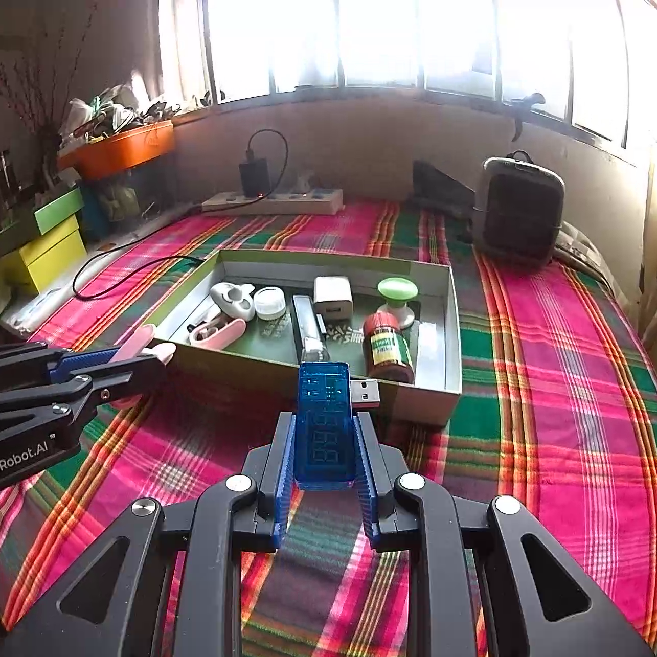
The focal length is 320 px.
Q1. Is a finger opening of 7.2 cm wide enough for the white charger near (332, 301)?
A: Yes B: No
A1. A: Yes

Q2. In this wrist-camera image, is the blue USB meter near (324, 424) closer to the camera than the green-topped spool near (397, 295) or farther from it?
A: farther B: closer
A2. B: closer

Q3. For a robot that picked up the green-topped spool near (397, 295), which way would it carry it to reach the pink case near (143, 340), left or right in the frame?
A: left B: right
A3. A: left

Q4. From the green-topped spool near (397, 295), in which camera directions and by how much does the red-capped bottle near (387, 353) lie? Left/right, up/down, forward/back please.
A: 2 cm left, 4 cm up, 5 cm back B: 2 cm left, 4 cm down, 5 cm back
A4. B: 2 cm left, 4 cm down, 5 cm back

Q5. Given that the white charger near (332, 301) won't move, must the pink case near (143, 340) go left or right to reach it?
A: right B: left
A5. A: right

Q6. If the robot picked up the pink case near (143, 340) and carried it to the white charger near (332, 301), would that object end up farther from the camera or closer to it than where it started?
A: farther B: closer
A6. A: farther

